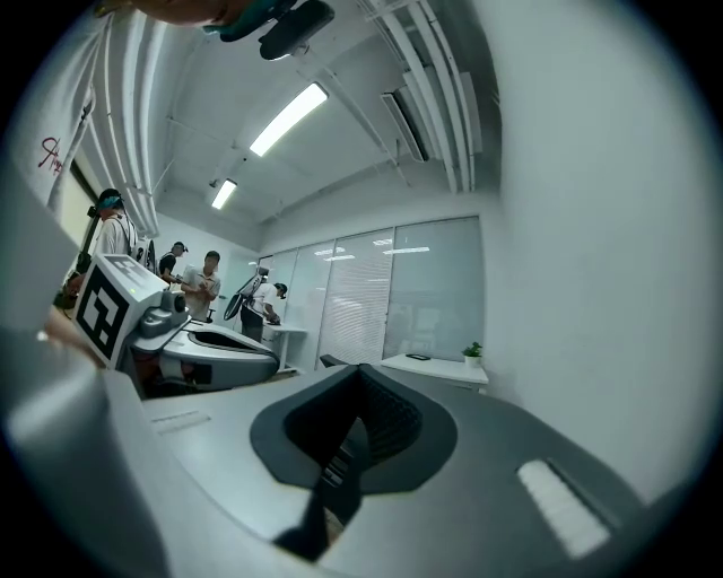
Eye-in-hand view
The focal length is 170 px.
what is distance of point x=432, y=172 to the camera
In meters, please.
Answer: 2.028 m or so.
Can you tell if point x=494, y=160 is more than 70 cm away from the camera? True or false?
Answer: true
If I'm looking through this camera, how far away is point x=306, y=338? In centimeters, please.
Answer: Depth: 285.3 cm.
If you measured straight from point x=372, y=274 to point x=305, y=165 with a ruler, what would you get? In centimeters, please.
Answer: I'd say 213.6 cm.
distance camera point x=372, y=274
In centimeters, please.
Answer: That's 232.9 cm.
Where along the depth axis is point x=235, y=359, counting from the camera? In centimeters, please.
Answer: Roughly 7.8 cm.
